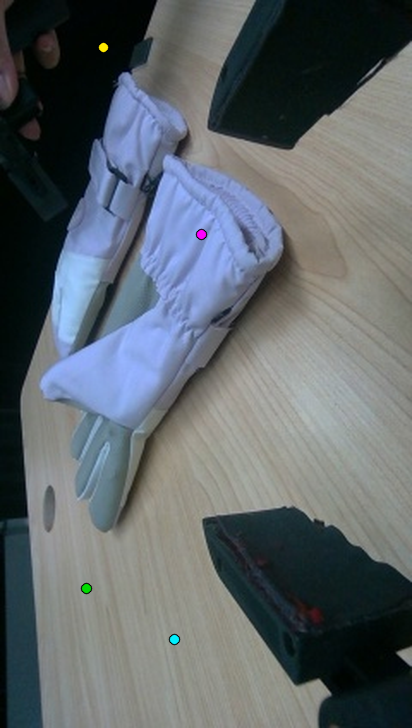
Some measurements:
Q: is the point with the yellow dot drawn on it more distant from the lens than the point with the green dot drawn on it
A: yes
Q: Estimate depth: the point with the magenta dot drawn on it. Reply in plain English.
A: Around 178 mm.
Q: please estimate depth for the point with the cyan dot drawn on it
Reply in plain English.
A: Roughly 206 mm from the viewpoint.
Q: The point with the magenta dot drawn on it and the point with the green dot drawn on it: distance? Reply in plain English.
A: About 300 mm, straight-line.
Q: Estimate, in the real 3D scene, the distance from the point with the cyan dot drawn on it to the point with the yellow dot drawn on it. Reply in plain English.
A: 534 mm or so.
